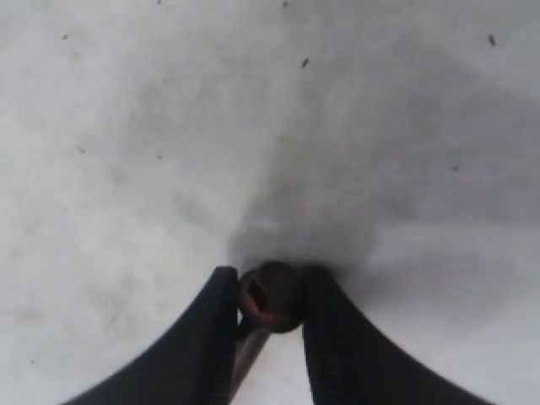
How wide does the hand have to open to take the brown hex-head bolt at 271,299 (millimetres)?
17

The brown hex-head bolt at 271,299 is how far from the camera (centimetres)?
10.5

